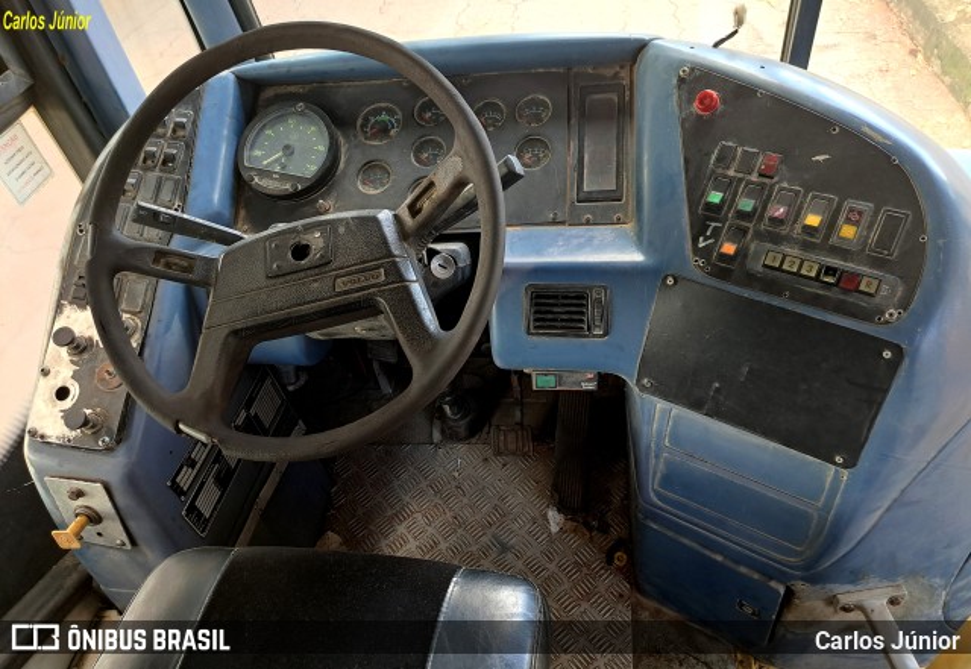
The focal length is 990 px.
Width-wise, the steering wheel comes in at 0.50 meters.
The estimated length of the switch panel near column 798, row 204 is 0.38 meters.
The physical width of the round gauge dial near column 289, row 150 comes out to 0.16 meters.
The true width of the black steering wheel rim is 0.49 meters.
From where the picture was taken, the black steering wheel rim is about 1.24 meters away.
